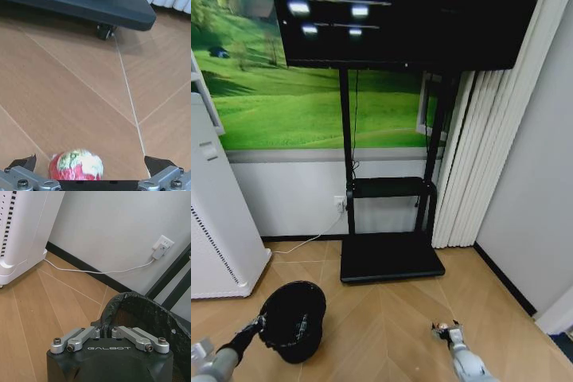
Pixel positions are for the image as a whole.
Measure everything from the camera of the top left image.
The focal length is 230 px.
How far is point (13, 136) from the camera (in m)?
0.275
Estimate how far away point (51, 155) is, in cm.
27.2
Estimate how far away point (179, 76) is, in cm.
48.2
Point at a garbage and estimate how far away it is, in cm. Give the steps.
Location: (75, 165)
Edges: (50, 164), (102, 164)
Apparent size = 102 − 50 = 52 px
Physical size ≈ 5.2 cm
Distance from the camera = focal length × physical size / apparent size = 230 × 5.2 / 52 = 23.0 cm
